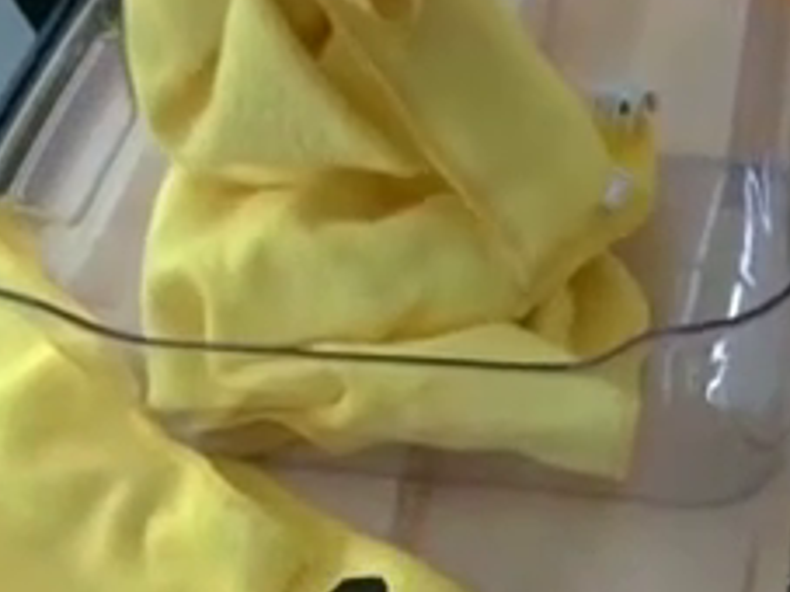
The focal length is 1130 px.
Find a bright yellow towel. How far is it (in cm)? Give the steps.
Position in the image: (405, 189)
Edge pixels: (154, 134), (645, 134)
Size in the image = 645 - 154 = 491 px
True size ~ 16.0 cm
Distance from the camera = focal length * true size / size in the image = 1130 * 16.0 / 491 = 36.8 cm
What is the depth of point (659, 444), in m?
0.36
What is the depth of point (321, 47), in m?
0.31
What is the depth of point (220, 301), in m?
0.34
